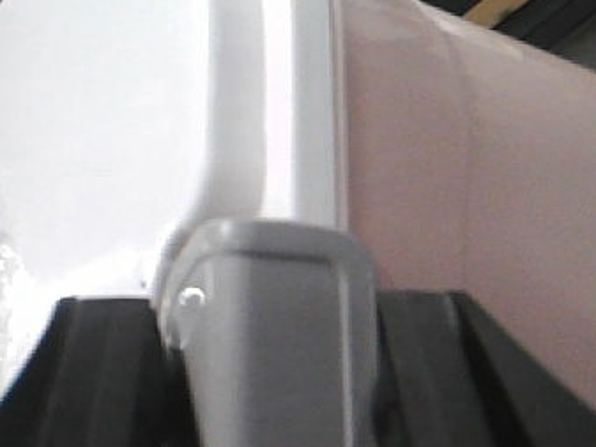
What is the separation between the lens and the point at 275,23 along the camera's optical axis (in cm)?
13.3

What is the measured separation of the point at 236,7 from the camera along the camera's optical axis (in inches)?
5.29

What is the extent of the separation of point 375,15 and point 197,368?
0.255 ft

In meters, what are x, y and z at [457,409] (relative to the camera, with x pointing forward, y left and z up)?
(0.089, -0.015, -0.018)

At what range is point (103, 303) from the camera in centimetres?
10.2

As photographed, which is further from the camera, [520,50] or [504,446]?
[520,50]

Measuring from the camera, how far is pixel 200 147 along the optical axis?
4.96 inches

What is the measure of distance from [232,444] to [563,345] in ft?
0.280

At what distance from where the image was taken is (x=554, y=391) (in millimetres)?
90

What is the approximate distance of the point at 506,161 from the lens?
160mm

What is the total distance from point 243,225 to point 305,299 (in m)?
0.011

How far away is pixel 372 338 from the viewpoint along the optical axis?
0.103 meters

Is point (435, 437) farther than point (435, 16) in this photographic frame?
No

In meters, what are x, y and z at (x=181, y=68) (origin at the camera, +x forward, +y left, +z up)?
(0.135, 0.018, 0.024)

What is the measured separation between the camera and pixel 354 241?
109 mm

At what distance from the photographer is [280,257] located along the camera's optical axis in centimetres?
10.3

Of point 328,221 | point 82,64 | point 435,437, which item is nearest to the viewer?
point 435,437

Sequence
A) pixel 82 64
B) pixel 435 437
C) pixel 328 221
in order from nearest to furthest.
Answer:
pixel 435 437, pixel 328 221, pixel 82 64

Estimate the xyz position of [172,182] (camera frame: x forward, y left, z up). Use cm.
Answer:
(13.0, 1.9, 0.6)

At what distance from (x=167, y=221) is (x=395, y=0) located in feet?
0.214

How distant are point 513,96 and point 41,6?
106mm

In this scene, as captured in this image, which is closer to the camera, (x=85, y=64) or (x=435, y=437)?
(x=435, y=437)

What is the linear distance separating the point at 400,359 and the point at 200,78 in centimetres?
5.6
